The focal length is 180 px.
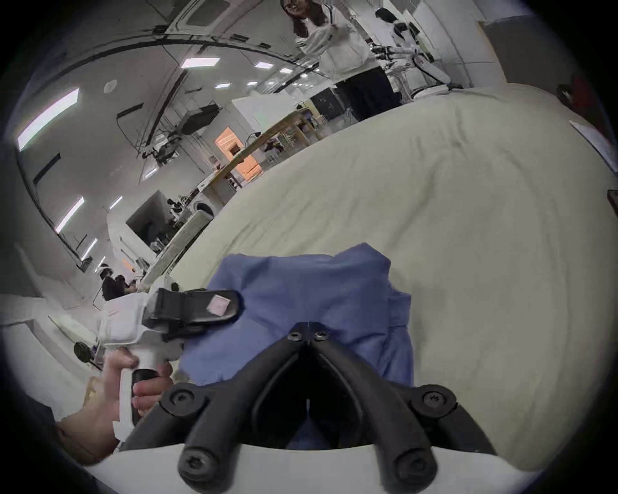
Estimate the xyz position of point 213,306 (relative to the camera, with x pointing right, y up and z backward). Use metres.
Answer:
(-0.093, -0.057, -0.155)

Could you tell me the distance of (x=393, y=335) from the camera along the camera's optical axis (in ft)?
0.326

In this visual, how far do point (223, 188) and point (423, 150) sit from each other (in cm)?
296.5

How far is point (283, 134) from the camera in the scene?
5681 millimetres

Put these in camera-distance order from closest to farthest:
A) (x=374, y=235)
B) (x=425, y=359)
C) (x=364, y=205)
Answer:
(x=425, y=359) → (x=374, y=235) → (x=364, y=205)

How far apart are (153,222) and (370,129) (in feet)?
25.140

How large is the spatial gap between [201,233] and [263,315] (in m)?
1.151

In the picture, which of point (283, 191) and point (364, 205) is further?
point (283, 191)

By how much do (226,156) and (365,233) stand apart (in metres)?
8.235

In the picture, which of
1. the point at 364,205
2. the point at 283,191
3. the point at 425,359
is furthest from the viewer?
the point at 283,191

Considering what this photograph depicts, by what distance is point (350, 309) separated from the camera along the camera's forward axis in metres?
0.109

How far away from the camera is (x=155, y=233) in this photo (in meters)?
5.263

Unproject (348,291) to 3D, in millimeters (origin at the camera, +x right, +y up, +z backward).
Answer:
(26, -29, -115)

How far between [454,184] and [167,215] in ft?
26.096

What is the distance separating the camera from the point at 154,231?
5.200m

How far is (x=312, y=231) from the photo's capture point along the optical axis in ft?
0.855

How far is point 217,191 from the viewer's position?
98.23 inches

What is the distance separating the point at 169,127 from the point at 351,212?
833.7 centimetres

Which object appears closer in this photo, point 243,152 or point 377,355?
point 377,355

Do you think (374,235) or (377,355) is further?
(374,235)

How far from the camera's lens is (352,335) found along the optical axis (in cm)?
9.9

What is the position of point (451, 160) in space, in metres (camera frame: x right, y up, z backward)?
(0.200, 0.123, -0.188)

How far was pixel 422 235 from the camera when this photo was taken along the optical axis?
14.8cm
